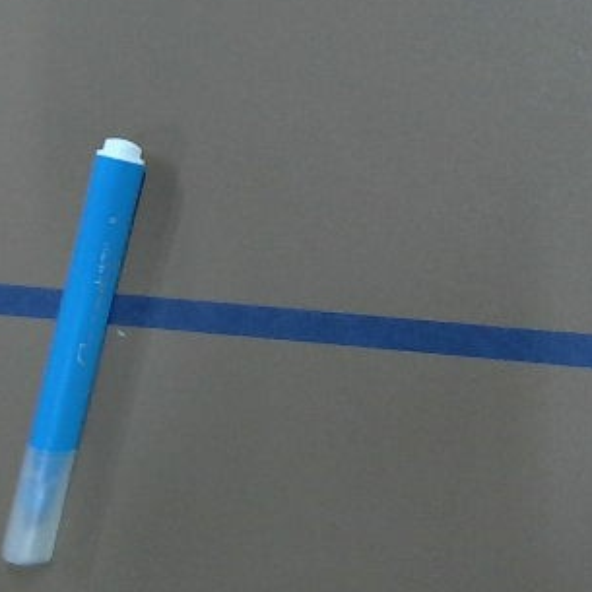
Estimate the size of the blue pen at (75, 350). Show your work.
True span ≈ 13.4 cm
Edges: (25, 564), (125, 141)
Span in the image = √((125 − 25)² + (564 − 141)²) = 435 px
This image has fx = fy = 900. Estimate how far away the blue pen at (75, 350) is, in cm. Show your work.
Distance = focal length × true span ÷ span in the image = 900 × 13.4 ÷ 435 = 27.7 cm
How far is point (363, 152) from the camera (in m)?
0.28
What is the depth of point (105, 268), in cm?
27.7
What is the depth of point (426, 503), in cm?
27.1
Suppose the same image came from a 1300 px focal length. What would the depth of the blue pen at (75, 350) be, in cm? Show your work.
Distance = focal length × true span ÷ span in the image = 1300 × 13.4 ÷ 435 = 40.0 cm
